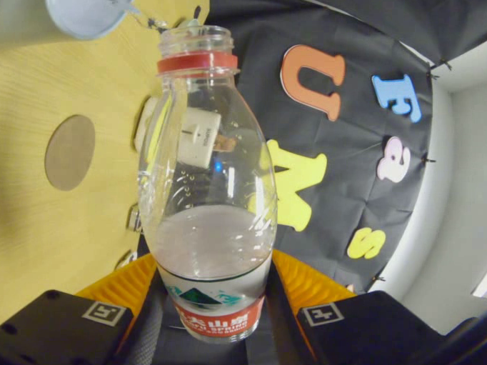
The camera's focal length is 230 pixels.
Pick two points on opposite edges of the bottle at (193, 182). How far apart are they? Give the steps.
True span ≈ 5.7 cm
Opposite edges: (139, 184), (274, 180)
Apparent span = √((274 - 139)² + (184 - 180)²) = 135 px
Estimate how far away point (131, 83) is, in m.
0.391
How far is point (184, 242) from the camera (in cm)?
8.8
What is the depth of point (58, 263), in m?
0.231
